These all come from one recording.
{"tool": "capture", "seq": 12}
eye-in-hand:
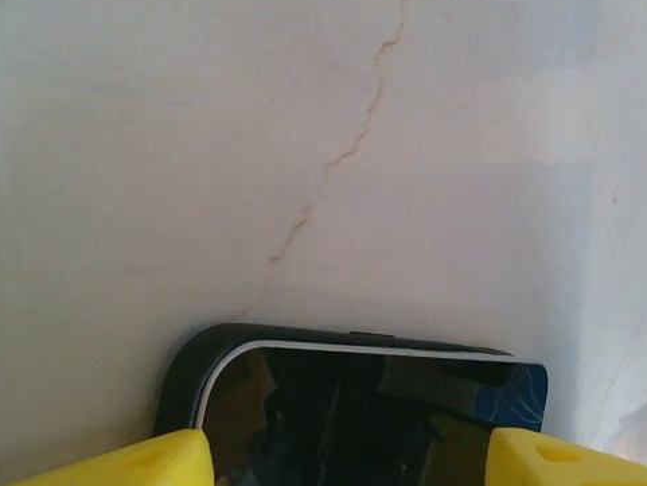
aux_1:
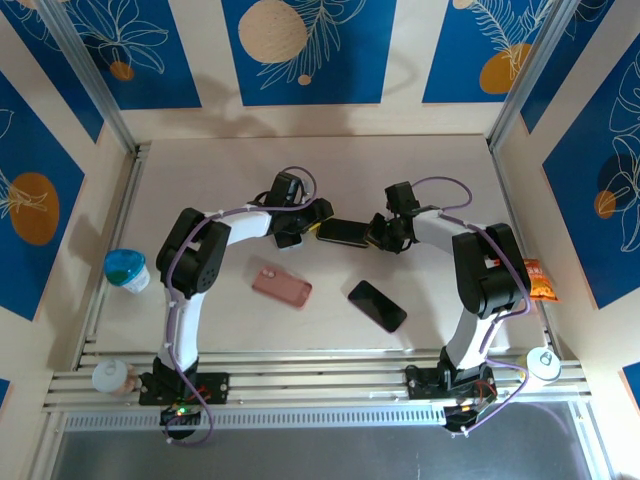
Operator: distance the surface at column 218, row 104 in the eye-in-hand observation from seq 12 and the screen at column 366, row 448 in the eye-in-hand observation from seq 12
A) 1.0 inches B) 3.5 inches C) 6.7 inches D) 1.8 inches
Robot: B
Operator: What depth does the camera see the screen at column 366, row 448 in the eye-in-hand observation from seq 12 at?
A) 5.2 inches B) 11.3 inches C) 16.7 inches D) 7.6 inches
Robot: A
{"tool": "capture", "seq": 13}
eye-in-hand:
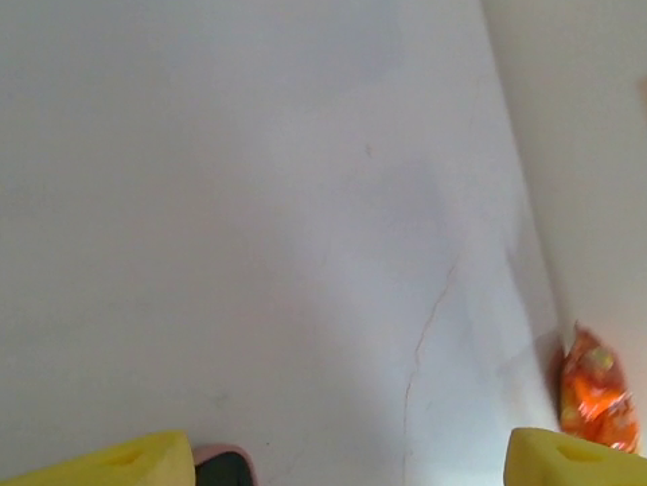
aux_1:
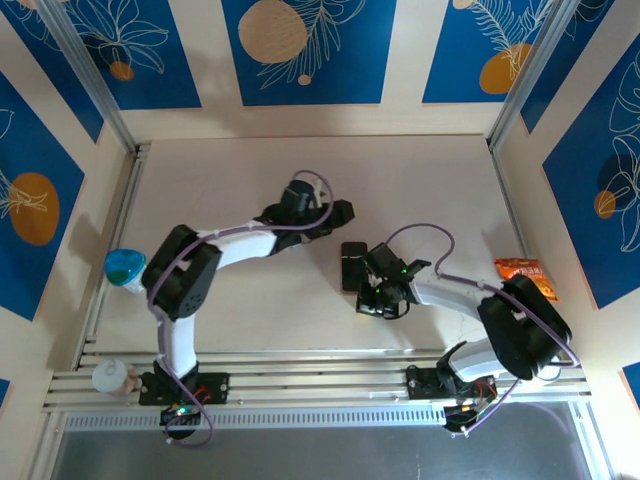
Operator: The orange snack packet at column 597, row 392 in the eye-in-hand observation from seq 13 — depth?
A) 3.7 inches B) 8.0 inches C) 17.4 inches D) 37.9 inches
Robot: C
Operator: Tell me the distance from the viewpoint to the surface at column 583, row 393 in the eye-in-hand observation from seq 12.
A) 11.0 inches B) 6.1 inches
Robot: A
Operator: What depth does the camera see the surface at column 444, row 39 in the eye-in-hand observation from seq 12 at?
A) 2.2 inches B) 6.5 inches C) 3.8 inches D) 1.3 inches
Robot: B
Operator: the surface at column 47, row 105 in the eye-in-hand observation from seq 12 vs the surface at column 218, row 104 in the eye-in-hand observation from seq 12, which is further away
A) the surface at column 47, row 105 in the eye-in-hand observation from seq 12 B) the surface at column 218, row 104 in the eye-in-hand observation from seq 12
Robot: B
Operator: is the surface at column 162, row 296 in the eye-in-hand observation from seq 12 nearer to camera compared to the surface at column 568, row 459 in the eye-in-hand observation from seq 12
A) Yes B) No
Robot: B
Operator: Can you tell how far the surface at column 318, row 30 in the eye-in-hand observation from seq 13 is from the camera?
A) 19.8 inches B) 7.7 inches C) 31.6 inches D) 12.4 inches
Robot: D
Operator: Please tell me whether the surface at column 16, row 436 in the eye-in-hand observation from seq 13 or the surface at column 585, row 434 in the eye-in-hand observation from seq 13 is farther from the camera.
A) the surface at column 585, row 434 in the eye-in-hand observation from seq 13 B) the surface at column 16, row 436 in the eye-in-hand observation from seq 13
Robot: A
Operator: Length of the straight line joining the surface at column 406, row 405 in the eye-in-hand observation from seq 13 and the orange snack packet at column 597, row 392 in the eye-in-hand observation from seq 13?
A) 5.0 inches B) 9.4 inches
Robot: B
